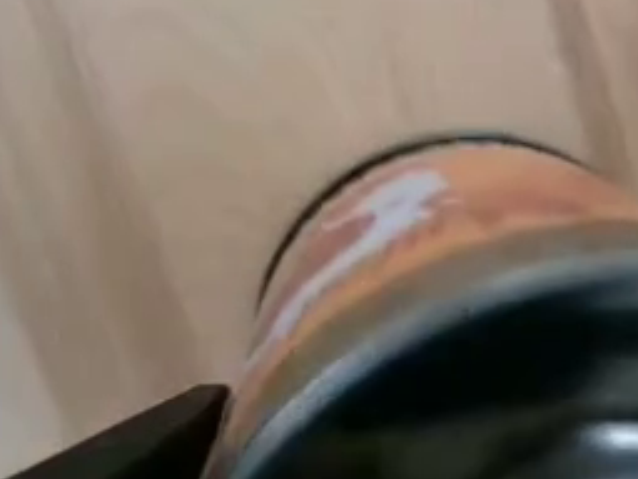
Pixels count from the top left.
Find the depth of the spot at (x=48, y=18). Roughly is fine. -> 14 cm
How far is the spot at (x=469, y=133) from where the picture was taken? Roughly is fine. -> 14 cm
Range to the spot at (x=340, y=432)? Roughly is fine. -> 7 cm
